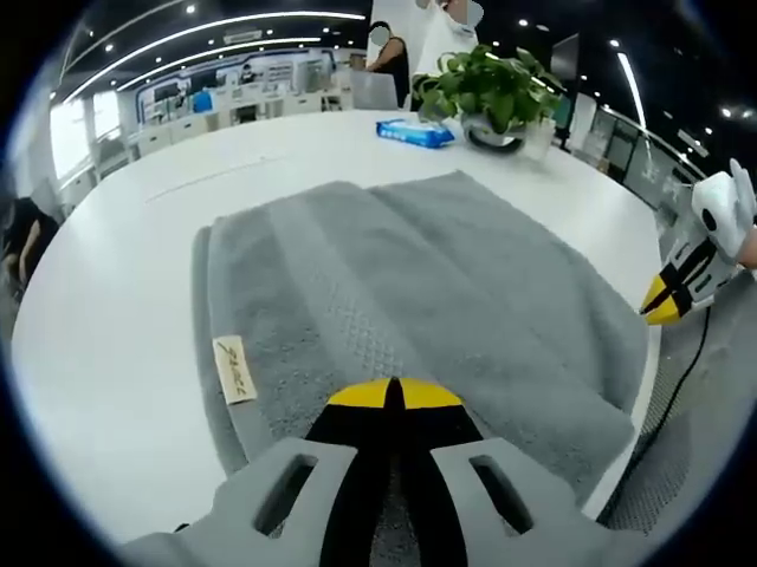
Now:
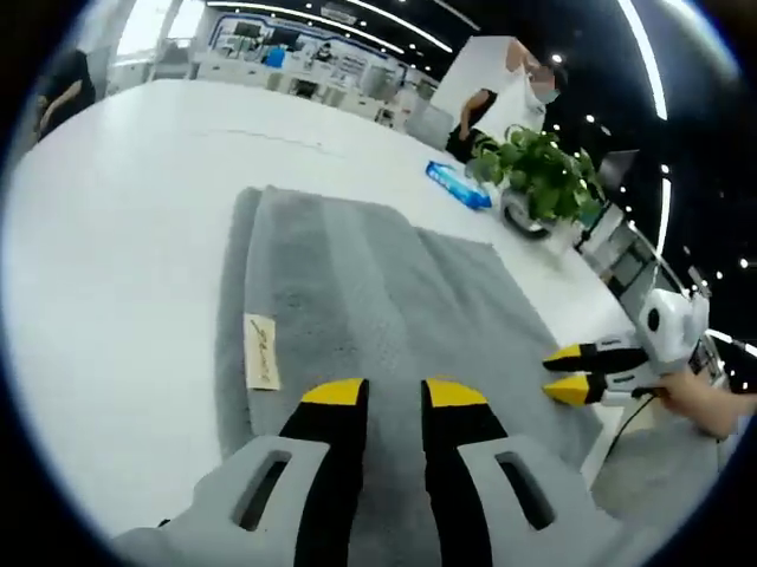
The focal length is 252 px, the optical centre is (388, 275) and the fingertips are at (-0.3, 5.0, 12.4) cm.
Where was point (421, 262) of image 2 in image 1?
[382, 220]
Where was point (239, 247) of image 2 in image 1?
[199, 284]
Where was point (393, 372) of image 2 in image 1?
[367, 346]
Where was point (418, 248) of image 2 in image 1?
[375, 207]
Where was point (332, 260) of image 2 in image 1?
[285, 259]
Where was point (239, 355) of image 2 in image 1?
[216, 377]
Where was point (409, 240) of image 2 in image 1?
[364, 203]
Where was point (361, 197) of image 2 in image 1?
[309, 186]
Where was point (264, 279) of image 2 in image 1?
[223, 302]
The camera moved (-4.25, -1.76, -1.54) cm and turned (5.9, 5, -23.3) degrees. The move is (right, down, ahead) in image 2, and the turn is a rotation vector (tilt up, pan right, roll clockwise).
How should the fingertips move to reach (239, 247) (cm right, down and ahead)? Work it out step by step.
Match in image 1: (199, 284)
Lens distortion: too large to triangulate
Depth by eye ~ 15.3 cm
Right of the camera ~ -10.4 cm
Down from the camera ~ -2.0 cm
From the fingertips = (right, down, depth) - fingertips = (-10.4, -2.0, 15.3) - (-0.3, 5.0, 12.4) = (-10.1, -7.0, 2.9) cm
Between the fingers? no
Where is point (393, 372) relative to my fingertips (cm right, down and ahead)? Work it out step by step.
Match in image 1: (367, 346)
Lens distortion: small
Without the rotation = (367, 346) rotated by (-5.9, -5, 23.3) degrees = (311, 356)
Disparity in x = 311 - 393 = -82 px
Pixels from centre = 311 - 388 = -77 px
Depth = (focal length * move right - pixels from centre * move ahead) / disparity = (252 * (-4.25) - (-77) * (-1.54)) / (-82) = (-1071 - 118.58) / (-82) = -1189.58 / (-82) = 14.5 cm
Right of the camera ~ 0.3 cm
Down from the camera ~ 5.9 cm
From the fingertips = (right, down, depth) - fingertips = (0.3, 5.9, 14.5) - (-0.3, 5.0, 12.4) = (0.6, 0.9, 2.1) cm
Between the fingers? no
